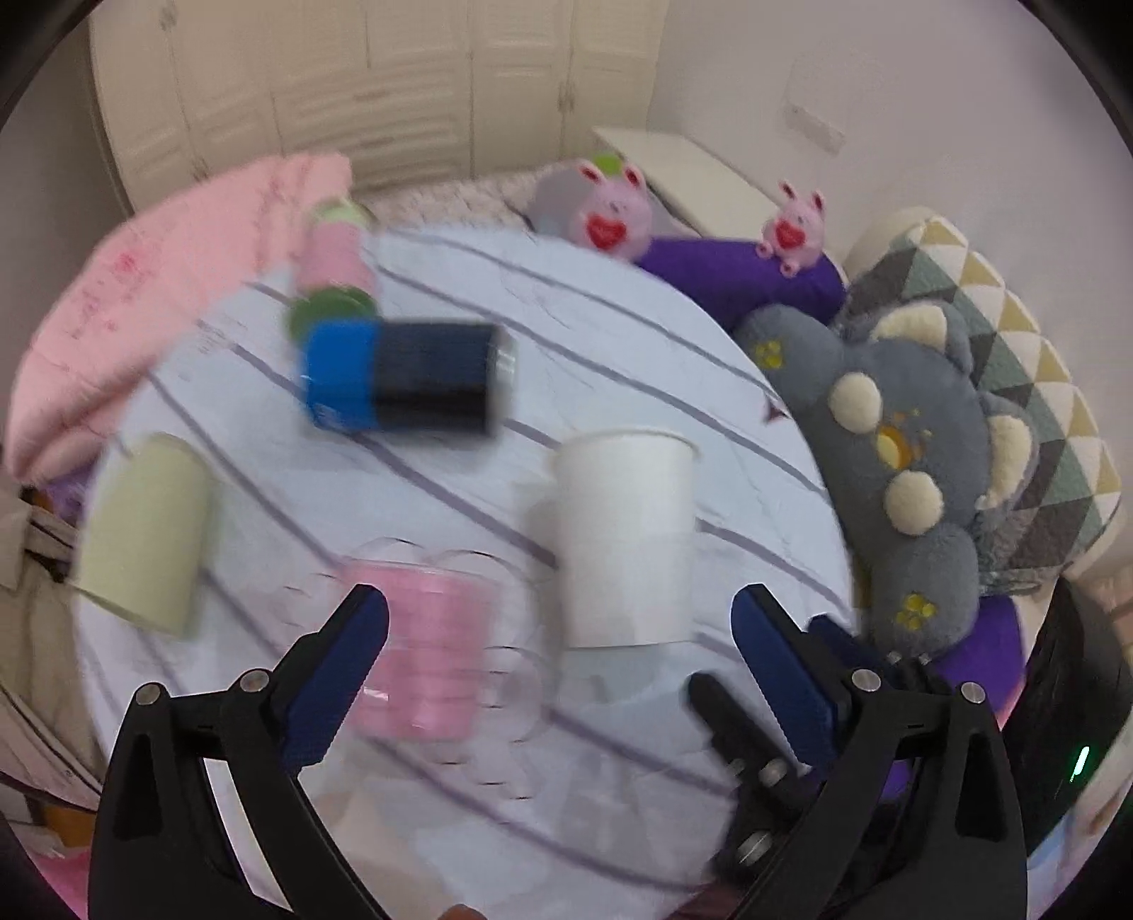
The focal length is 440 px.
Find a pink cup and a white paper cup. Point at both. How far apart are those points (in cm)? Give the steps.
Pink cup: at (423, 685), depth ≈ 13.5 cm
White paper cup: at (627, 512), depth ≈ 16.8 cm
Difference in the image plane ≈ 9.5 cm
Depth difference = 16.8 − 13.5 = 3.3 cm
Total distance = √(difference in the image plane² + depth difference²) = √(9.5² + 3.3²) = 10.1 cm
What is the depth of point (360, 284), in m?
0.235
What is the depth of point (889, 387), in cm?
51.0
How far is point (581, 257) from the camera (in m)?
0.342
